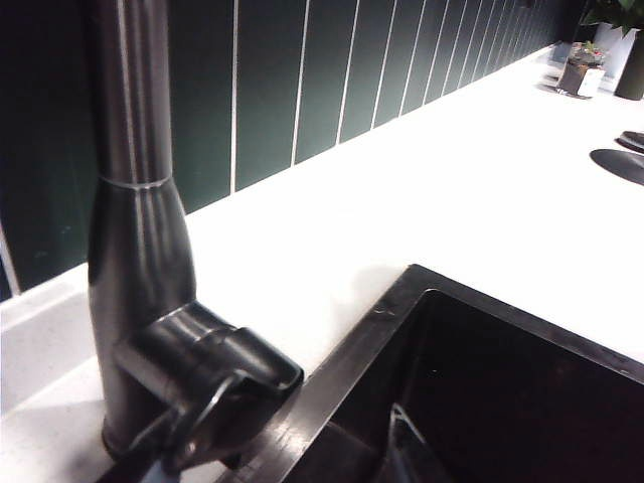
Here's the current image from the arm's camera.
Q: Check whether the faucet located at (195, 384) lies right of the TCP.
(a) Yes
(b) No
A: (b)
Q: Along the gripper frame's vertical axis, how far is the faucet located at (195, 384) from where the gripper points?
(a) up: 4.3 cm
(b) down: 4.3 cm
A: (b)
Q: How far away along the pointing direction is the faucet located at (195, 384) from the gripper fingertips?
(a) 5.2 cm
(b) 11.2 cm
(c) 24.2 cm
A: (a)
